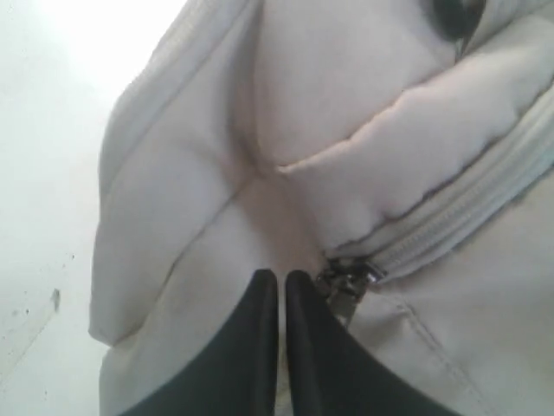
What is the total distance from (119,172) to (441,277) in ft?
0.343

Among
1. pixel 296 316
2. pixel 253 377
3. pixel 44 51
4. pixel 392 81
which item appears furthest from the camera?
pixel 44 51

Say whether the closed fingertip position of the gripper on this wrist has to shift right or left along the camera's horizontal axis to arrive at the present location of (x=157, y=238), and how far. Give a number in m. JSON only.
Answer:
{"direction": "left", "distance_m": 0.040}

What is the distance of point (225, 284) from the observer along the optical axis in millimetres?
139

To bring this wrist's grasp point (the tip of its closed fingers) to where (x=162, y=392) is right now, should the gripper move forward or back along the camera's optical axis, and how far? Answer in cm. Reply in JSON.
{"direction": "back", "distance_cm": 5.6}

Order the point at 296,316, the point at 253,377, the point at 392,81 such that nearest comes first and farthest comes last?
the point at 253,377, the point at 296,316, the point at 392,81

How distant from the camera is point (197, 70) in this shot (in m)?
0.121

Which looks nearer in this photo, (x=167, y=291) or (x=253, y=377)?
(x=253, y=377)

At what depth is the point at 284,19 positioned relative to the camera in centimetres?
11.9

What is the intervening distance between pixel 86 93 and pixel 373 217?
1.094 ft

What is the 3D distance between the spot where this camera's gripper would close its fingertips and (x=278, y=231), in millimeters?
27

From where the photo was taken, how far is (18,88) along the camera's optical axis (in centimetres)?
39.3

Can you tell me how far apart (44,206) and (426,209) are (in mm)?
292

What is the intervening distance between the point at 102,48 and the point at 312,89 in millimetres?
352

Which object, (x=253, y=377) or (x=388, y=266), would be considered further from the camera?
(x=388, y=266)

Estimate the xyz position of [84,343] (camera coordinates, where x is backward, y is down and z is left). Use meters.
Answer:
(-0.262, 0.093, 0.116)

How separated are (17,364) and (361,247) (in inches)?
9.58

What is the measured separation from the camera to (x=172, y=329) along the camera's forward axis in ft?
0.460

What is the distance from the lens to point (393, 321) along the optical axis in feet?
0.450

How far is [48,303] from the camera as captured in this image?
27.8 cm

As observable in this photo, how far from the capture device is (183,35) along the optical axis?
118 millimetres

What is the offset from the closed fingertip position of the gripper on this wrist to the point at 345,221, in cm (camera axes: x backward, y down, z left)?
(-0.4, -2.5, -1.9)

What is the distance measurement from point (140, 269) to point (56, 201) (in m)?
0.214

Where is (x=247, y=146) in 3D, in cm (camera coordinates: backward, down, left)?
(-13.6, -1.4, 0.9)

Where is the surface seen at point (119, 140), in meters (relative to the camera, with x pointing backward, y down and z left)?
(-0.127, -0.015, 0.046)

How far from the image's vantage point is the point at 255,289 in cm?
10.2

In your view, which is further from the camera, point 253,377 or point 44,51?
point 44,51
